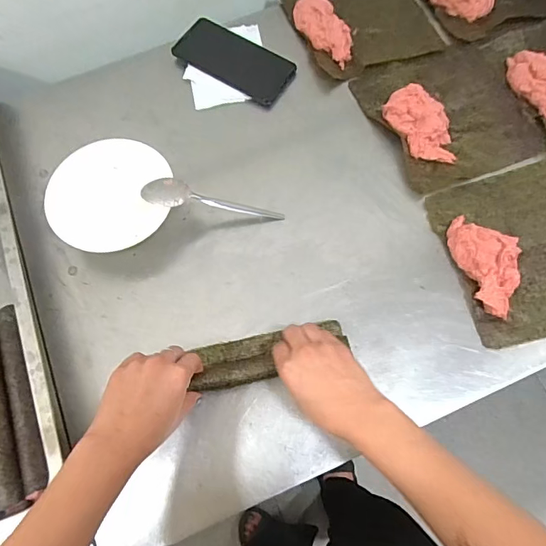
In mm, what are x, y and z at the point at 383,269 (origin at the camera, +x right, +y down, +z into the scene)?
(129, -4, 519)

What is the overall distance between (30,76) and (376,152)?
490mm

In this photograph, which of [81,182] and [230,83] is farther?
[230,83]

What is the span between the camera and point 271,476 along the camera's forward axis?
17.64 inches

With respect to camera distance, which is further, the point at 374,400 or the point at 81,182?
the point at 81,182

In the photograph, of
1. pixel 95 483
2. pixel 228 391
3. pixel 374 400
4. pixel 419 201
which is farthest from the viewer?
pixel 419 201

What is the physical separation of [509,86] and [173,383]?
558 mm

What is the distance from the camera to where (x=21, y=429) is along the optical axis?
44.5cm

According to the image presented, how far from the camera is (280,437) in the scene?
1.511 ft

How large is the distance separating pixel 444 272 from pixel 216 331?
268mm

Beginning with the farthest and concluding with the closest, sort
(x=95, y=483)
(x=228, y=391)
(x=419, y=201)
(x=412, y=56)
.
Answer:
(x=412, y=56), (x=419, y=201), (x=228, y=391), (x=95, y=483)

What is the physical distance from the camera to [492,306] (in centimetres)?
48.2

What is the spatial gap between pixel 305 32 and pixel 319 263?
339 mm

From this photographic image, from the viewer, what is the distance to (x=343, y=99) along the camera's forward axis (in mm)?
601

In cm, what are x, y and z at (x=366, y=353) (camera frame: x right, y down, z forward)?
(10.3, 8.9, 49.1)

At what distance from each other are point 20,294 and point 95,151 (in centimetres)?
18.7

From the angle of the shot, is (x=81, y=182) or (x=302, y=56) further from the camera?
(x=302, y=56)

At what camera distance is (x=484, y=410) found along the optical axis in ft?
4.107

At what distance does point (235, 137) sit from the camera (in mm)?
588

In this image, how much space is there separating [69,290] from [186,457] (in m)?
0.232

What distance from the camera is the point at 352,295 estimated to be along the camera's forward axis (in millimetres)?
514

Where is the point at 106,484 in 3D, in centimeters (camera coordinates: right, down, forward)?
(-12.4, 15.8, 33.3)

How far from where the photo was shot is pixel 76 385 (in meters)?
0.479
